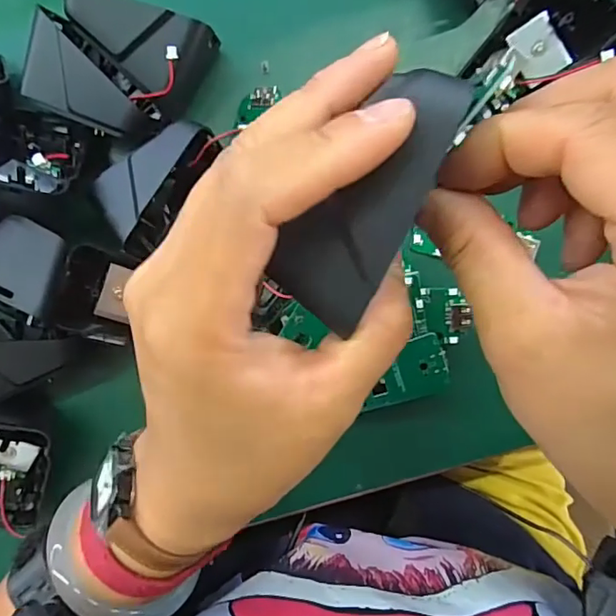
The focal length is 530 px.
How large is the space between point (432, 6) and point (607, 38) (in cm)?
8.7

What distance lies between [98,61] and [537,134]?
20.7 cm

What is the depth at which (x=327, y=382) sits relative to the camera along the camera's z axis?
5.58 inches

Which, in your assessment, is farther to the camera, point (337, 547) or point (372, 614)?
point (337, 547)

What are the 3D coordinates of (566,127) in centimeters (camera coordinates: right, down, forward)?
(5.6, -3.9, 12.3)

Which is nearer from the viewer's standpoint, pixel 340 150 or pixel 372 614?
pixel 340 150

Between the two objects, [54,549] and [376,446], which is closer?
[54,549]

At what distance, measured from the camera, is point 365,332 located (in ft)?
0.47

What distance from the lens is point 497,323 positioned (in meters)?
0.14

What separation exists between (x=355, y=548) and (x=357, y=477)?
0.132ft

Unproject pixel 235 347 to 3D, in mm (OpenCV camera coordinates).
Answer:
(-18, 10, 125)

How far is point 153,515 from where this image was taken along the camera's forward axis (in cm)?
16.7

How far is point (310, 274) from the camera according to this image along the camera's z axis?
14.1 cm

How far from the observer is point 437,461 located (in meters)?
0.28

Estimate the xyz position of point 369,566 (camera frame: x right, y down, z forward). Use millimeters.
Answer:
(28, 122, 244)

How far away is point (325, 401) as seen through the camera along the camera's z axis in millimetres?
142

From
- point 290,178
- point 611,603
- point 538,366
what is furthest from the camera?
point 611,603

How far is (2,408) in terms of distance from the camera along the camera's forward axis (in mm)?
243

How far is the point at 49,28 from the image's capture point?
231 millimetres

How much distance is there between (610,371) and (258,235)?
0.09 metres

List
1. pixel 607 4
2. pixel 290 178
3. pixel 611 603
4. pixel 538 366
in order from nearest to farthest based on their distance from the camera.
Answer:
1. pixel 290 178
2. pixel 538 366
3. pixel 611 603
4. pixel 607 4

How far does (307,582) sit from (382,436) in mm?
88
